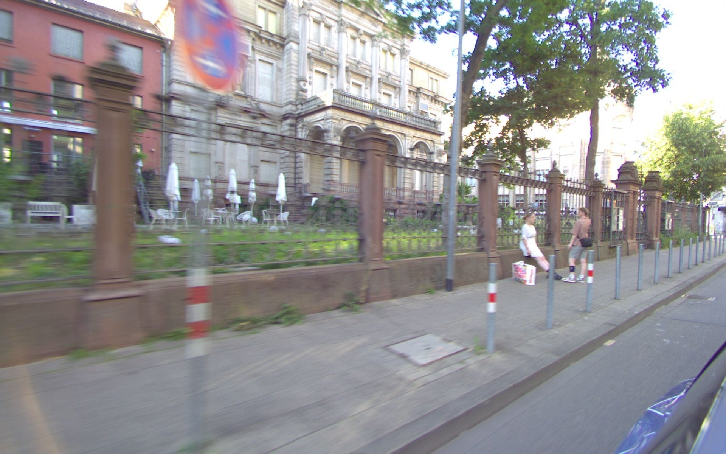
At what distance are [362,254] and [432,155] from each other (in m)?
2.30

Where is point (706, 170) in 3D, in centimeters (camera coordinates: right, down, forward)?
(2170, -313, 2338)

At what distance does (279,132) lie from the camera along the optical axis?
4741 mm

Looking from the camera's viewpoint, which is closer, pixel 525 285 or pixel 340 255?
pixel 340 255

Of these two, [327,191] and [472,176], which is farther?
[472,176]

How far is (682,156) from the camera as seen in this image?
24975 millimetres

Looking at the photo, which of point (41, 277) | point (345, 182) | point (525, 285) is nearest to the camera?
point (41, 277)

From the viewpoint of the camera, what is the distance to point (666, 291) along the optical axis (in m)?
7.70

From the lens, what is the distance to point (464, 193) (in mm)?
8881

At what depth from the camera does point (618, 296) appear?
6992 mm

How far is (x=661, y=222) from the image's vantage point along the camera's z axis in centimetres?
1787

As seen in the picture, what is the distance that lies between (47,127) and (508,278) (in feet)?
75.7

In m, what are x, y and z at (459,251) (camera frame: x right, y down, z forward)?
(2.24, 0.59, 8.23)

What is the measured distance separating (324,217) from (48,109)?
10.2 ft

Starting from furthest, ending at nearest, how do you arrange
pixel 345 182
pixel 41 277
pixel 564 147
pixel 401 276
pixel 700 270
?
1. pixel 564 147
2. pixel 345 182
3. pixel 700 270
4. pixel 401 276
5. pixel 41 277

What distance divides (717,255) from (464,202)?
1509cm

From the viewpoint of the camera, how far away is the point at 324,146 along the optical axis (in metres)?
5.23

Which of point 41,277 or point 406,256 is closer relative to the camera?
point 41,277

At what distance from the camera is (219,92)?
217 centimetres

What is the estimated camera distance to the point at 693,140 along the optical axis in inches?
958

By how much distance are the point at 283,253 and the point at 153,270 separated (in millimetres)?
1930

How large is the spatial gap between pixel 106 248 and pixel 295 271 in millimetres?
3225

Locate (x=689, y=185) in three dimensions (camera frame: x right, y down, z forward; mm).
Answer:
(23487, -2505, 26594)
